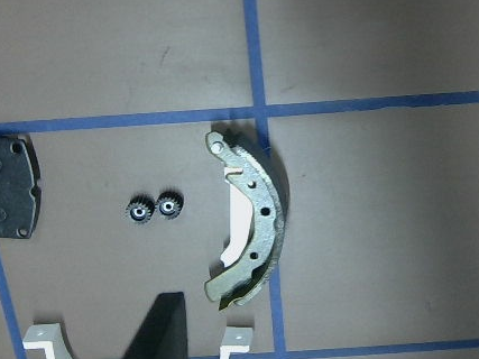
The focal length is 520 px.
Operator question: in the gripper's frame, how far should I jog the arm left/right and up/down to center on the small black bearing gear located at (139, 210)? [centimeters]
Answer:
The in-plane displacement from the gripper axis to the small black bearing gear located at (139, 210) amounts to 15.7 centimeters left and 6.1 centimeters down.
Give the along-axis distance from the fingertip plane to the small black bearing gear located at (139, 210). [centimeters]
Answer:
The small black bearing gear located at (139, 210): 29.2 centimeters.
